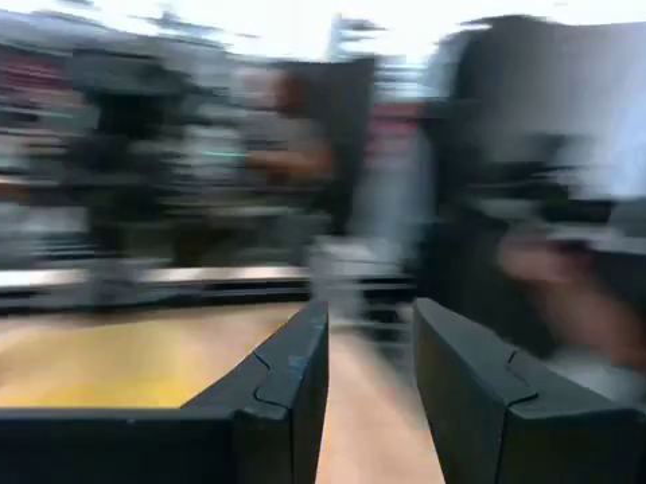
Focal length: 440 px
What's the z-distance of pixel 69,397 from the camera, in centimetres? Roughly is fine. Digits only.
49
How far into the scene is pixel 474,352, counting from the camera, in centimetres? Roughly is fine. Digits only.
7
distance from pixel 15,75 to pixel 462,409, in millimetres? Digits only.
3079
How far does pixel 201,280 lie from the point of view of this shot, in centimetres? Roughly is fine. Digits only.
78
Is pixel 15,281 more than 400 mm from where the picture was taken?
Yes.
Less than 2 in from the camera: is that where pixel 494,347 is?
No.
